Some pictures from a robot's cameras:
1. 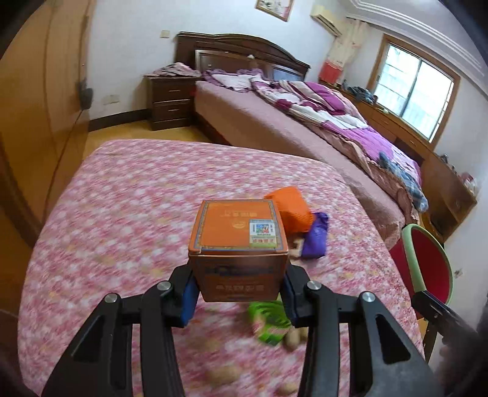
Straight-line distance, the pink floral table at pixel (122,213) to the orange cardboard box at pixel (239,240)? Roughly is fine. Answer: Estimated: 20 cm.
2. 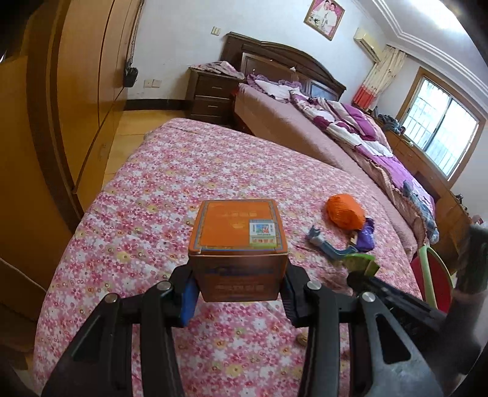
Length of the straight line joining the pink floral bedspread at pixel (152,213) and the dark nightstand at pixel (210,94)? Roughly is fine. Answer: Roughly 166 cm.
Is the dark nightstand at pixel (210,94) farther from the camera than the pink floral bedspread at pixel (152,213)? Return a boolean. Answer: True
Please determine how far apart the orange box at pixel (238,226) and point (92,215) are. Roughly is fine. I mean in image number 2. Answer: My estimate is 18 cm.
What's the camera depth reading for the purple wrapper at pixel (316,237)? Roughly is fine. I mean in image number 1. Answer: Estimated at 23 cm.
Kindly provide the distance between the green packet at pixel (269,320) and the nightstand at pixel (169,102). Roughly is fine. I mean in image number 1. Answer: Straight line: 176 cm.
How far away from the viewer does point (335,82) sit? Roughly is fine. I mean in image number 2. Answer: That's 220 cm.
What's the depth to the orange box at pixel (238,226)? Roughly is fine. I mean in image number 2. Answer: The orange box at pixel (238,226) sits about 9 cm away.
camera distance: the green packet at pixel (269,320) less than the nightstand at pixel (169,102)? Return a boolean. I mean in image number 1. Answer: True
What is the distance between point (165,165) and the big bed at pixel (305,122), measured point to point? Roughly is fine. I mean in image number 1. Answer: I get 101 cm.
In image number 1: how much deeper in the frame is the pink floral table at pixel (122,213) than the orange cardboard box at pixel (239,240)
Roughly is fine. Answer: That's about 12 cm.
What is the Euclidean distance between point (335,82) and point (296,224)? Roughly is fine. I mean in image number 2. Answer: It comes to 303 cm.
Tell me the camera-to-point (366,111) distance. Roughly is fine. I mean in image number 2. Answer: It's about 258 cm away.
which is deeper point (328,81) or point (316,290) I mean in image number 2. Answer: I'd go with point (328,81).
